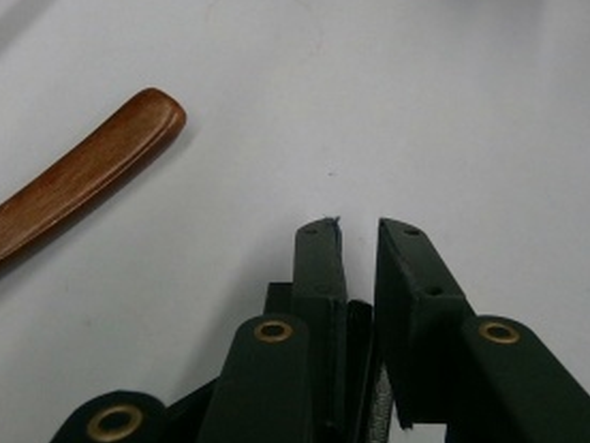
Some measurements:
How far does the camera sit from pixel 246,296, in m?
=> 0.114m
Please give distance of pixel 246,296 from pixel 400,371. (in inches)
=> 1.9in
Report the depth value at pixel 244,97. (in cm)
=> 14.2cm
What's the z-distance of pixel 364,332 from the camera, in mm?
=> 98mm
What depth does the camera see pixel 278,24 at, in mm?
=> 158mm
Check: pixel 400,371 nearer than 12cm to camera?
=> yes
